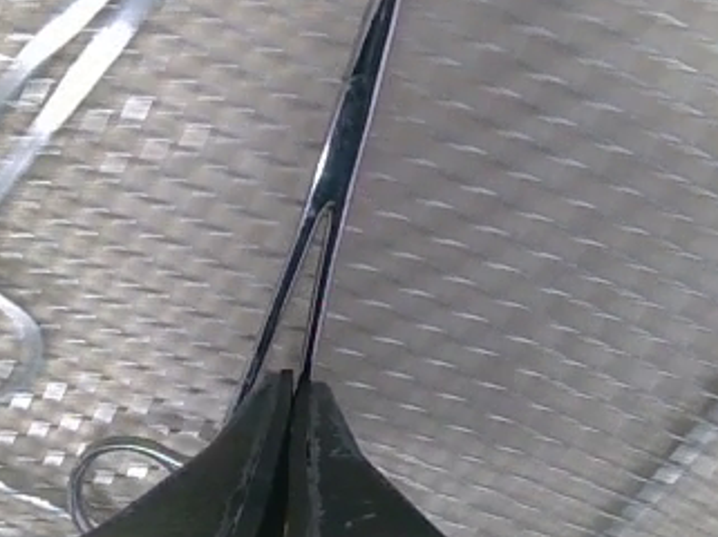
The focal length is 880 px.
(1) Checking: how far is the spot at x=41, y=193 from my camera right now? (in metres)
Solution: 0.146 metres
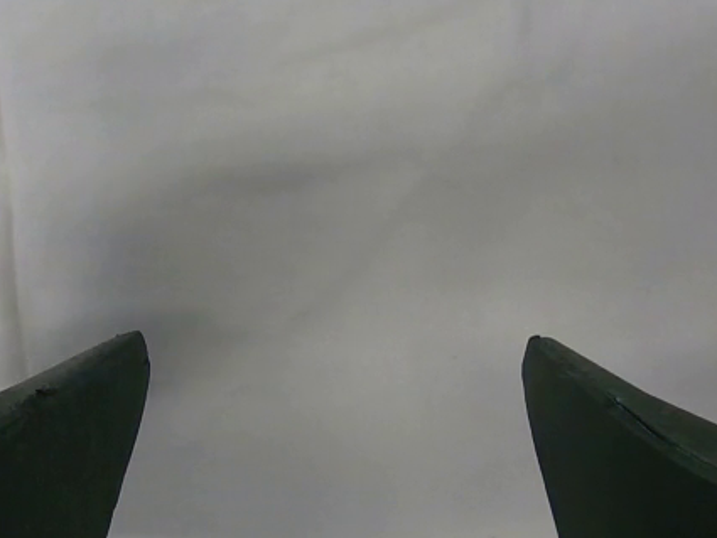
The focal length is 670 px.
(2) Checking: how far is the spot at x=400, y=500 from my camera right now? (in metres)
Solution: 0.286 metres
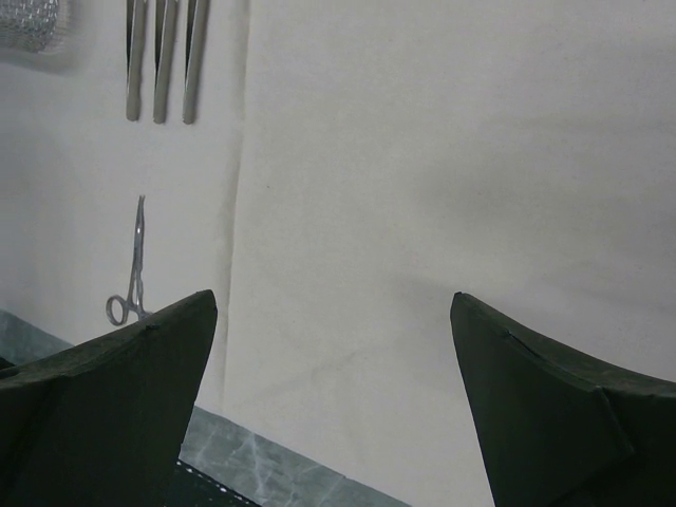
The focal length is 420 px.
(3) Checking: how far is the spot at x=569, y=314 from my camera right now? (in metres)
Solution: 0.218 metres
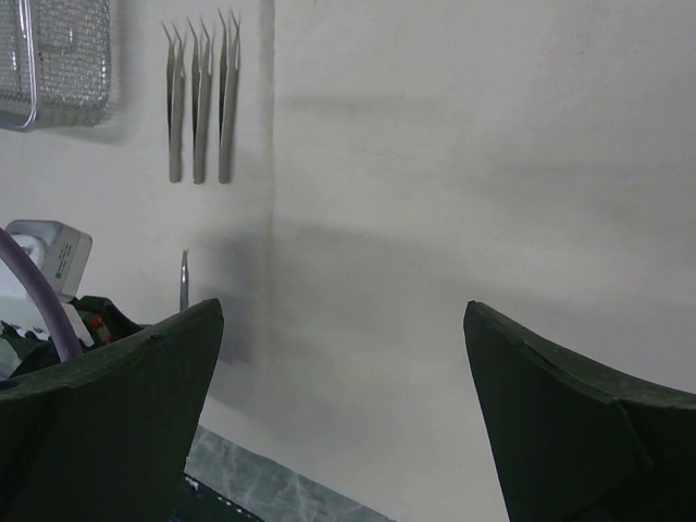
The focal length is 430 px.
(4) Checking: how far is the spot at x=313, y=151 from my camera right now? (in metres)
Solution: 0.287 metres
